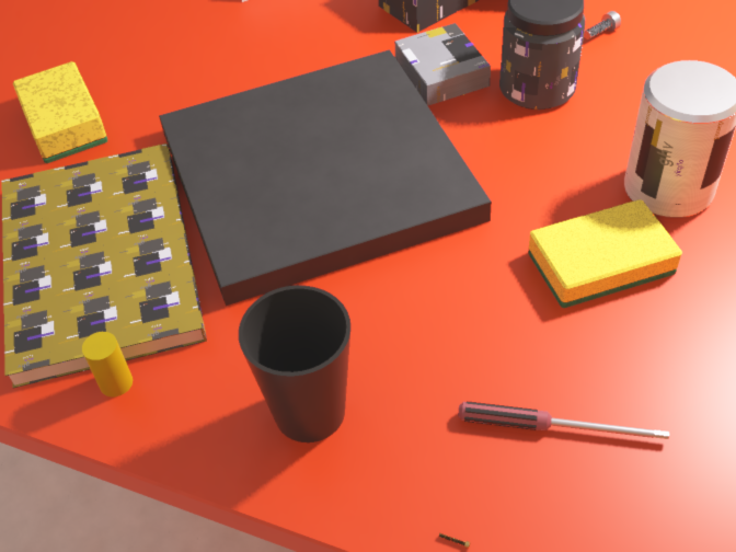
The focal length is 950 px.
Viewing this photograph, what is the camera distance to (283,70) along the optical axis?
96.6 cm

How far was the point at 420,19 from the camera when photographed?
0.982 meters

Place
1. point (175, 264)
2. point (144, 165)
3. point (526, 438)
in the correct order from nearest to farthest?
point (526, 438) → point (175, 264) → point (144, 165)

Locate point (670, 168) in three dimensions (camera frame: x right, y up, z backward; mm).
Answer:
(238, 85, -762)

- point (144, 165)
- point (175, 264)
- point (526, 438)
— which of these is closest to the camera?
point (526, 438)

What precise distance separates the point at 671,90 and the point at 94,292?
18.91 inches

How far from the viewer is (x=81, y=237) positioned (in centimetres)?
80.5

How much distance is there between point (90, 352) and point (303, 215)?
0.213 meters

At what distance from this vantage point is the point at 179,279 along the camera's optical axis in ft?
2.518

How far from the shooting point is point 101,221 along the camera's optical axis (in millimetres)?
815

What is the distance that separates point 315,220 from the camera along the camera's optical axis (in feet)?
2.597

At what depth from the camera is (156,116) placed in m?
0.930

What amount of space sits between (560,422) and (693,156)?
9.42 inches

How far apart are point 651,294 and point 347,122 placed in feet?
1.008

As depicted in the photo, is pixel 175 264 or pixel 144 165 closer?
pixel 175 264

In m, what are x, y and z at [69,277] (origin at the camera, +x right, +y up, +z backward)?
(-0.245, -0.001, -0.775)

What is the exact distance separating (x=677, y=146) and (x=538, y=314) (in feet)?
0.549

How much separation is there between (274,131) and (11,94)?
30.3 cm

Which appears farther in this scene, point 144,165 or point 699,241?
point 144,165

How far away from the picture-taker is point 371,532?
2.089ft

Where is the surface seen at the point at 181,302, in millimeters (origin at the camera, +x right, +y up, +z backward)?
(-148, -21, -752)

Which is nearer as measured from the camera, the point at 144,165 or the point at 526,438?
the point at 526,438

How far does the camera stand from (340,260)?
77.9 cm
